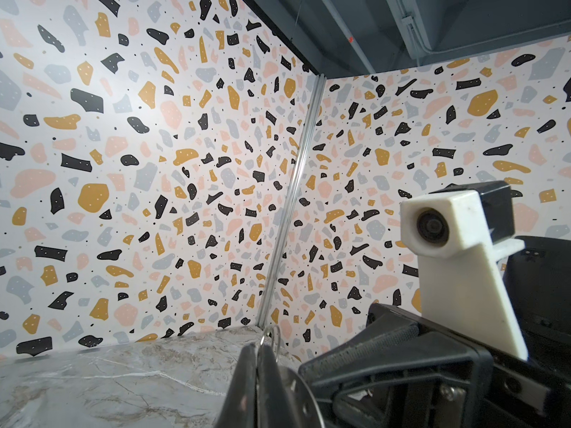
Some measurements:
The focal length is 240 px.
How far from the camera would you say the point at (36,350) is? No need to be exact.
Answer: 45 centimeters
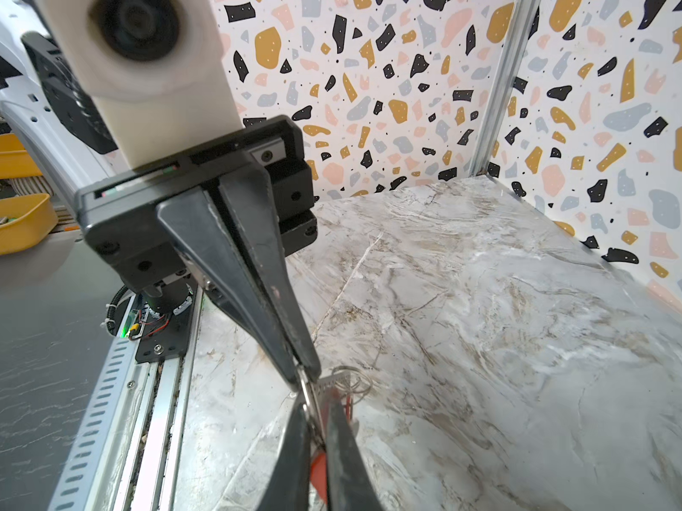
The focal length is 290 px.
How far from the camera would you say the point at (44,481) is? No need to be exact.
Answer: 29 centimeters
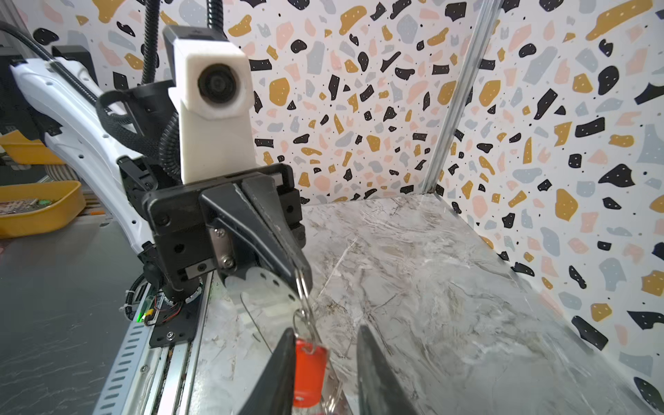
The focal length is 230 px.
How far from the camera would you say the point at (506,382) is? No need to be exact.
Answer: 40 centimeters
